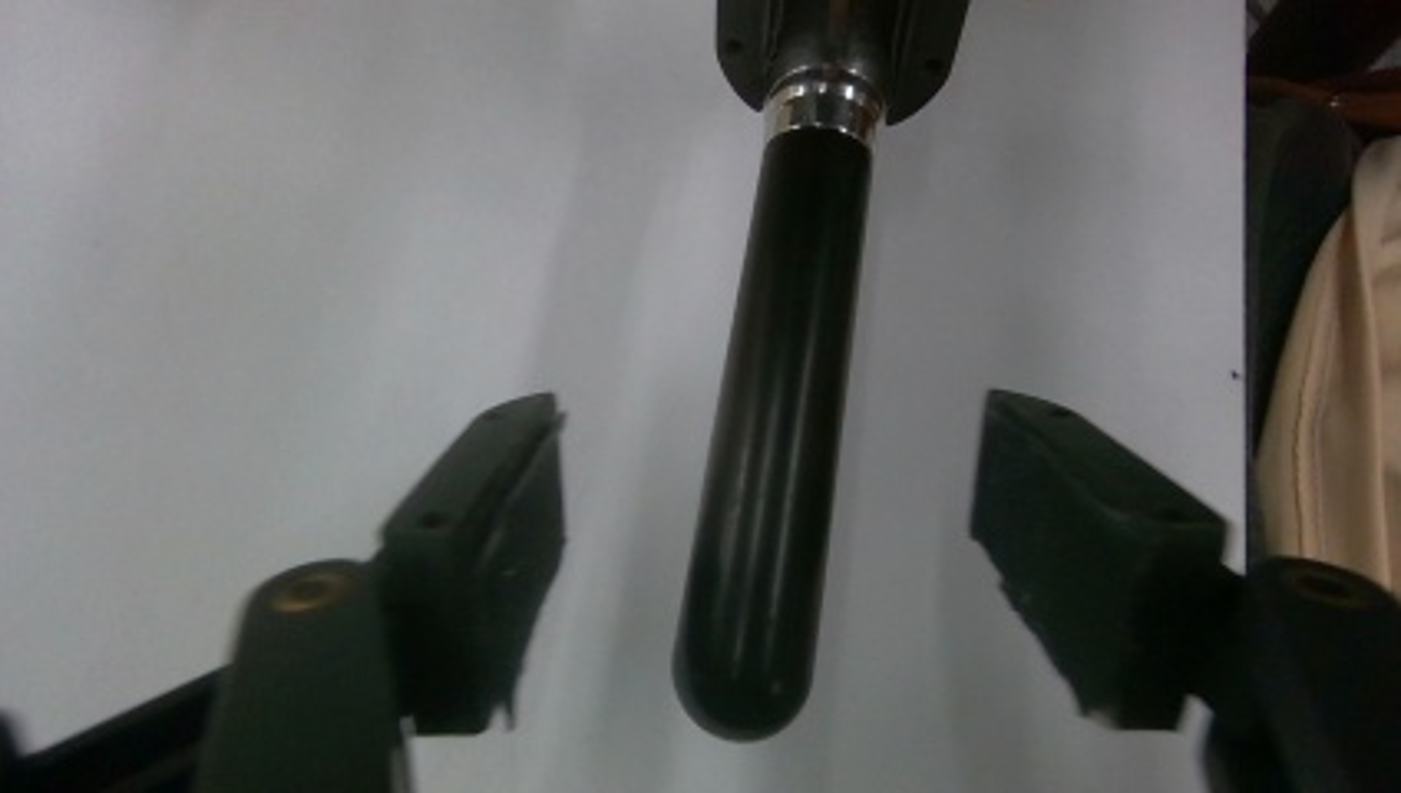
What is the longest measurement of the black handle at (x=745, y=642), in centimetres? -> About 7.9 cm.
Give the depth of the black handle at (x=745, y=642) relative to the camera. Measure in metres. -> About 0.081 m.
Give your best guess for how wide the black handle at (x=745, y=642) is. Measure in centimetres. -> About 1.5 cm.
